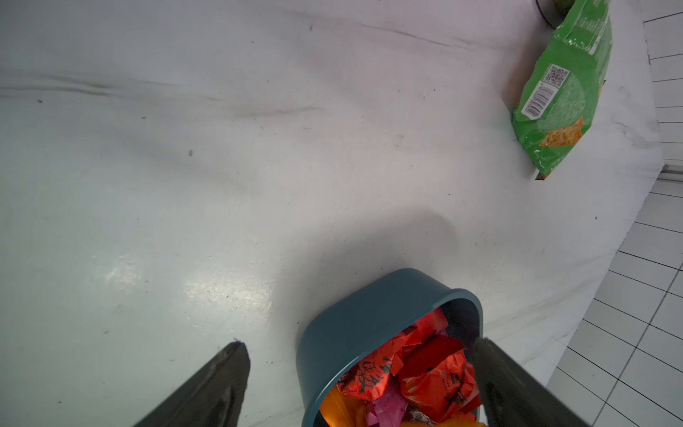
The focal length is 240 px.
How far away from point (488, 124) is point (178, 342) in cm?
31.1

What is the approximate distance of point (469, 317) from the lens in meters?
0.211

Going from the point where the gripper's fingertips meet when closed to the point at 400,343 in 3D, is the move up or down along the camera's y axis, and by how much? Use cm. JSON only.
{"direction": "down", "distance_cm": 3.4}

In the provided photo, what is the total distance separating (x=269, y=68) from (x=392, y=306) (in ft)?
0.557

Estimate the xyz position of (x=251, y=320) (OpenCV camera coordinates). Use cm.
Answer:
(-7.1, 7.5, 17.7)

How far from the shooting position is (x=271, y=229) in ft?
0.542

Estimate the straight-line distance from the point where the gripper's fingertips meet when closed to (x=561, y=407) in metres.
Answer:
0.065

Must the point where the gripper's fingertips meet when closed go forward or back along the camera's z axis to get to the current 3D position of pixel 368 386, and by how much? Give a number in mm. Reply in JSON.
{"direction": "forward", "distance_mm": 59}

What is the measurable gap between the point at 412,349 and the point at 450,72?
0.218 metres

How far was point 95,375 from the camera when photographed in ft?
0.458

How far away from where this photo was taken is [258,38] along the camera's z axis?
0.132m

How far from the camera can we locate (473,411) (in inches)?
7.31

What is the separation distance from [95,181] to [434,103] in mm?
225

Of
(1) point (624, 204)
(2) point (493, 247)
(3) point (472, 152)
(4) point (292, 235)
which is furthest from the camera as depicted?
(1) point (624, 204)

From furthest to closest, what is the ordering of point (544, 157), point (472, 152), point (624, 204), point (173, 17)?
1. point (624, 204)
2. point (544, 157)
3. point (472, 152)
4. point (173, 17)

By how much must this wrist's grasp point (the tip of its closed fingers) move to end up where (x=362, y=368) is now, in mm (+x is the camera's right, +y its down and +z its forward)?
(10, 46, 62)

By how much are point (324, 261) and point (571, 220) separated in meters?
0.440

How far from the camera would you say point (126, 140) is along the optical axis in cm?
11.8

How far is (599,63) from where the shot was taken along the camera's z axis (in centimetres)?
21.5

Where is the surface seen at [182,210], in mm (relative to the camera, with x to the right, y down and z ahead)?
(-95, -1, 137)

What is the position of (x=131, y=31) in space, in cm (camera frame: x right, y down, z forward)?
(-9.9, -7.7, 10.9)

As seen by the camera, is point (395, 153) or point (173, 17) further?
point (395, 153)

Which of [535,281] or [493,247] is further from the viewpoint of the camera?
[535,281]

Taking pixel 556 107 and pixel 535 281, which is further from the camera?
pixel 535 281

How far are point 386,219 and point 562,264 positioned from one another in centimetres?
42.8

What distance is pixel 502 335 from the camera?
1.293ft

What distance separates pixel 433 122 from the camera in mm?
205
